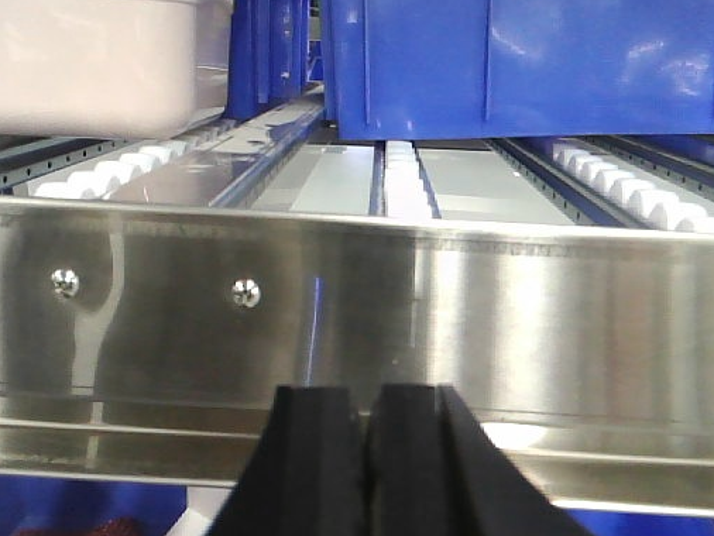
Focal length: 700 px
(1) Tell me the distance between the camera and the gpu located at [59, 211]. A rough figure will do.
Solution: I'd need a view that shows the gpu, and this one doesn't.
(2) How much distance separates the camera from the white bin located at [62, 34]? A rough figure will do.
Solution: 17 inches
